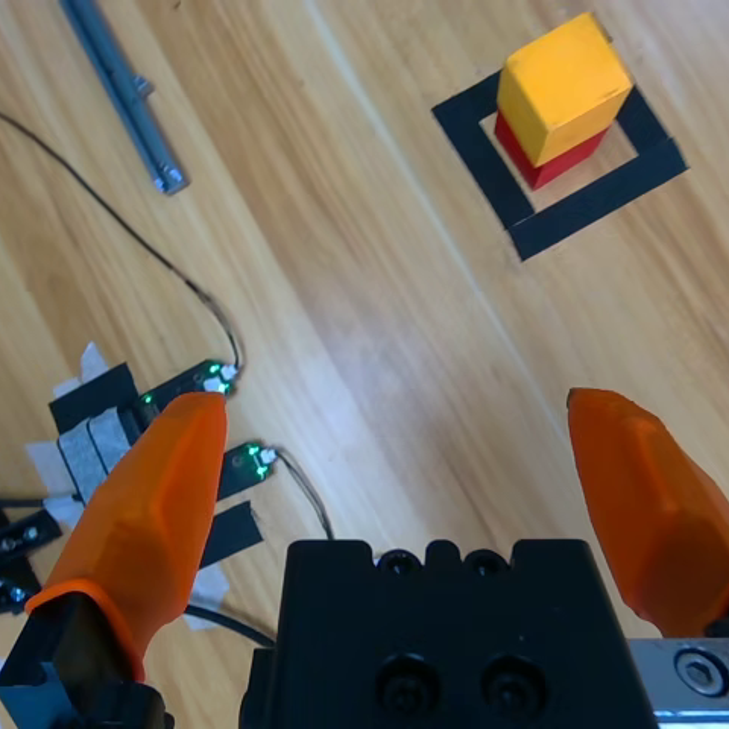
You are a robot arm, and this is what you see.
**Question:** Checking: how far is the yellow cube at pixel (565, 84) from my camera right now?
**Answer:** 25.1 cm

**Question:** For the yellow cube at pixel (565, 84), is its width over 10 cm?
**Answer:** nope

